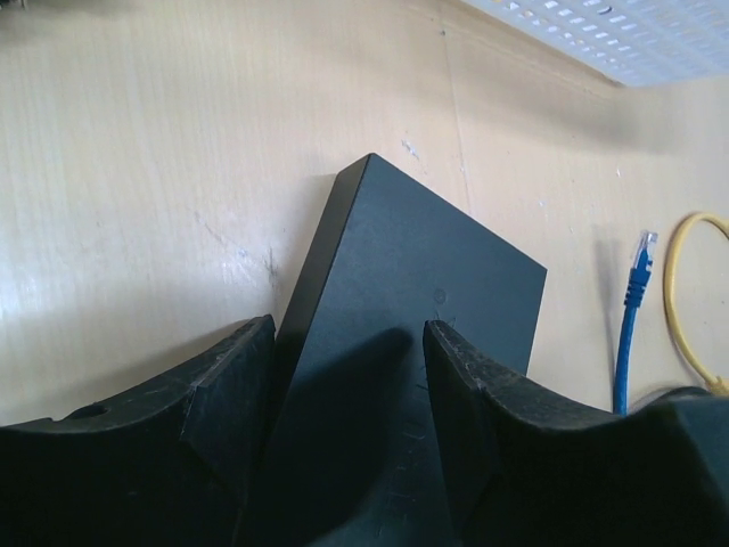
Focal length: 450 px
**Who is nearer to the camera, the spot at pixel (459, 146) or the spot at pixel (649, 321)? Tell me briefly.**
The spot at pixel (459, 146) is the nearer one.

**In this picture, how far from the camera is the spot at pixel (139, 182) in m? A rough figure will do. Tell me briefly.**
Estimated at 0.13 m.

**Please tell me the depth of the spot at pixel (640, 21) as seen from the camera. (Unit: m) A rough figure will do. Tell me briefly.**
Roughly 0.20 m from the viewpoint.

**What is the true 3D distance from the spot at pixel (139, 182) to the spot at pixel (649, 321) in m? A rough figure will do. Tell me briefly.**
I'd say 0.30 m.

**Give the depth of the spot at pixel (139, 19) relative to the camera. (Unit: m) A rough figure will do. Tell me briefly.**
Roughly 0.14 m.

